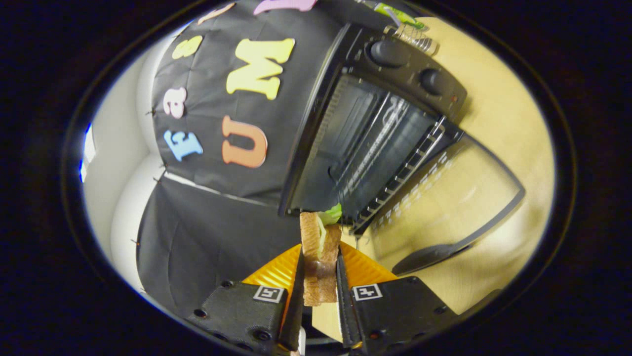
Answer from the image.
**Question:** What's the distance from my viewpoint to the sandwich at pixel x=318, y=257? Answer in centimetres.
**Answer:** 11.8 centimetres

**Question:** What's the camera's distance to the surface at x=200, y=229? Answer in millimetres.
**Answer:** 780 millimetres

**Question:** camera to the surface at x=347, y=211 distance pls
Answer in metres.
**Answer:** 0.287 metres

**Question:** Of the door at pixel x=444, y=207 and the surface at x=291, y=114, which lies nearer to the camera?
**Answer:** The door at pixel x=444, y=207

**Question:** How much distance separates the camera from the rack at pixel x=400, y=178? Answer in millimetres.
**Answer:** 212 millimetres

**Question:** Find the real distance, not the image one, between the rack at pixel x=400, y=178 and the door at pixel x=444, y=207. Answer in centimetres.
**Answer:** 8.2 centimetres

